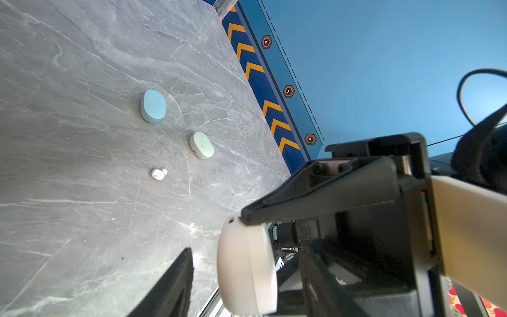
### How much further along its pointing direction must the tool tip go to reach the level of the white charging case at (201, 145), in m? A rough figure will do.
0.29 m from the fingertips.

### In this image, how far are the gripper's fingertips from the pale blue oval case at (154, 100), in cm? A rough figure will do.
I estimate 34 cm.

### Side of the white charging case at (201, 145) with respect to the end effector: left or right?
Left for the white charging case at (201, 145).

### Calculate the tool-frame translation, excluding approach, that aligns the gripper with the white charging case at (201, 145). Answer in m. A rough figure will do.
It's 0.10 m to the left and 0.07 m down.

